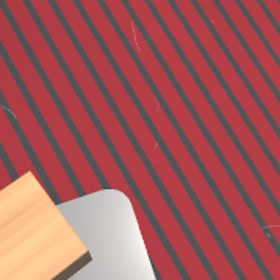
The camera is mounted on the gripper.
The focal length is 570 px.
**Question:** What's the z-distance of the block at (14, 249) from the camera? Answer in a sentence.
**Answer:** The distance from the camera to the block at (14, 249) is 11.6 inches.

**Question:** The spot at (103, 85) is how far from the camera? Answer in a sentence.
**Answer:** The camera's distance to the spot at (103, 85) comes out to 15.9 inches.

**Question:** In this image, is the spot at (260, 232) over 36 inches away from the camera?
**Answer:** Nope

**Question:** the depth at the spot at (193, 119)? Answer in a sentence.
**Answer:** The estimated depth of the spot at (193, 119) from the camera is 15.8 inches.

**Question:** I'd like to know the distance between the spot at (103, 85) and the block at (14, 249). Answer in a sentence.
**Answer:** The real-world distance between the spot at (103, 85) and the block at (14, 249) is approximately 5.7 inches.

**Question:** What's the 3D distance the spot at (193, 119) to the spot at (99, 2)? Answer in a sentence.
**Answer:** Going straight from the spot at (193, 119) to the spot at (99, 2) covers 4.3 inches.

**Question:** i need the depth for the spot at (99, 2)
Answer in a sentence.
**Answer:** From the viewpoint of this photo, the spot at (99, 2) is 16.5 inches away.

